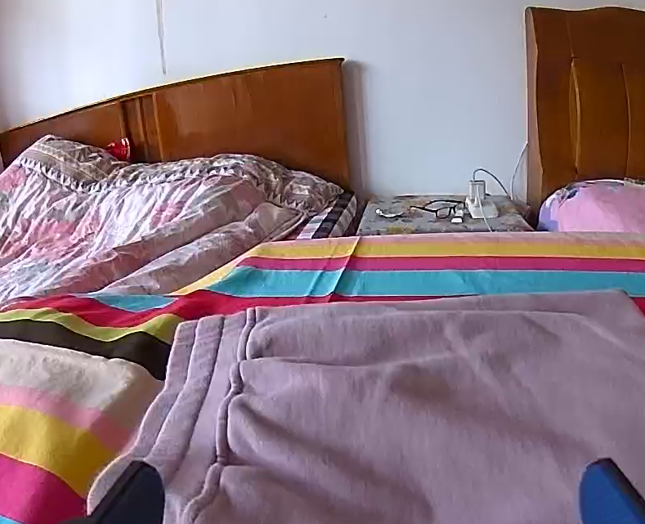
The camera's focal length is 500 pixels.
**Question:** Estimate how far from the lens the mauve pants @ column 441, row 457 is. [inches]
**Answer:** Depth: 8.4in.

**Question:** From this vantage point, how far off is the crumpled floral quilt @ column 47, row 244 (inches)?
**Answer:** Roughly 55.3in.

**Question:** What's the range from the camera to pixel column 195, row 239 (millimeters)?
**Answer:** Approximately 1215mm.

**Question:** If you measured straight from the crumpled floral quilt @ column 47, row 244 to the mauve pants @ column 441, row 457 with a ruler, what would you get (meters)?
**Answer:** Roughly 1.508m in a straight line.

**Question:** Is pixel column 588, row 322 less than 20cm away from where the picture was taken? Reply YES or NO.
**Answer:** NO

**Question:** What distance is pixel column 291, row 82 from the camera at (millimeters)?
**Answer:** 1625mm or so.

